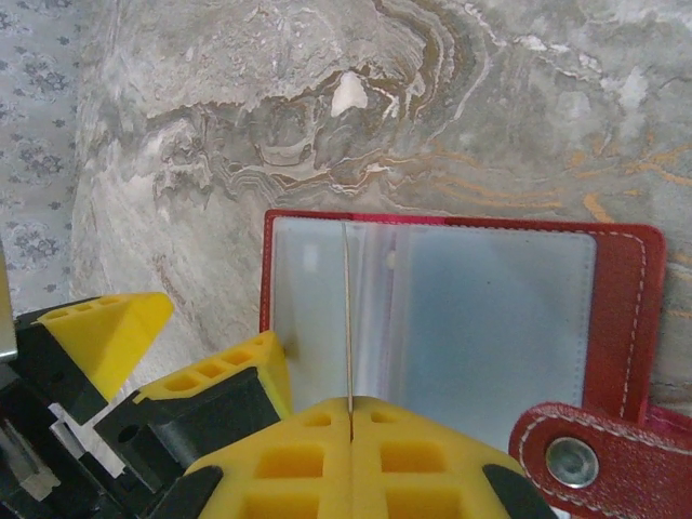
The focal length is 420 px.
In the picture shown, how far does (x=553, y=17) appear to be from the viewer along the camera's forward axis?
11.6 cm

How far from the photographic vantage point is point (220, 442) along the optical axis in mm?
136

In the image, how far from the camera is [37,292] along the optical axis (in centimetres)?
56.7

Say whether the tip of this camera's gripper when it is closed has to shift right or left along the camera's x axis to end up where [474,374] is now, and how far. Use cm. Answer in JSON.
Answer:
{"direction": "right", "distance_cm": 3.7}

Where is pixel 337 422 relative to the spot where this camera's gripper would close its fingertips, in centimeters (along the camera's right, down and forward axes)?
(-0.3, -0.5, -1.4)

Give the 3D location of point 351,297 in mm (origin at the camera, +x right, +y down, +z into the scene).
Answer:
(2, 14, 162)

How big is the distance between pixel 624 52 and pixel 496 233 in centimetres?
5.4

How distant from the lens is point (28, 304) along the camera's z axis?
56.2 centimetres

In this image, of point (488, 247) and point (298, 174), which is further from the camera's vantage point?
point (298, 174)

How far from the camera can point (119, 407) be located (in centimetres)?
13.2

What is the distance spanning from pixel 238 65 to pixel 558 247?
210 mm

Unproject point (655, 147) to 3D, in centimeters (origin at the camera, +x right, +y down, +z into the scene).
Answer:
(7.3, -2.7, 9.8)

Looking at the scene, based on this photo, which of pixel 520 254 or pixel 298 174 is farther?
pixel 298 174

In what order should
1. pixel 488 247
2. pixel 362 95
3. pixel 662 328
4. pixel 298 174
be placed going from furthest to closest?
pixel 298 174 → pixel 362 95 → pixel 488 247 → pixel 662 328

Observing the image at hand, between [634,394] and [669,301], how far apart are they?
2.3 centimetres

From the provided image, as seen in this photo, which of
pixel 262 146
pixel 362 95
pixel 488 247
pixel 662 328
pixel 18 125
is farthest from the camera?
pixel 18 125

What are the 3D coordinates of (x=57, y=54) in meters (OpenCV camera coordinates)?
(-0.402, -0.285, 0.580)

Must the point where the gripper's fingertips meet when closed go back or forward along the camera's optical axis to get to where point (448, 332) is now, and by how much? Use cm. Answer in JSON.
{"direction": "forward", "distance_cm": 3.8}

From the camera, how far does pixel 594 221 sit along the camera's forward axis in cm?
10.7

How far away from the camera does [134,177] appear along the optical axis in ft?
1.23

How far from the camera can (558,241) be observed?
10.9cm

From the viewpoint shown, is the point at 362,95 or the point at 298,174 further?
the point at 298,174

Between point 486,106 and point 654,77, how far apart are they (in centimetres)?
4.3

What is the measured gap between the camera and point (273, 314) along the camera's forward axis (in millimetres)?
200

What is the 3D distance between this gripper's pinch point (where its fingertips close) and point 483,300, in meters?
0.06

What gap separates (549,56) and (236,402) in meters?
0.14

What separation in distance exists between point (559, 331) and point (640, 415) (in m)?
0.03
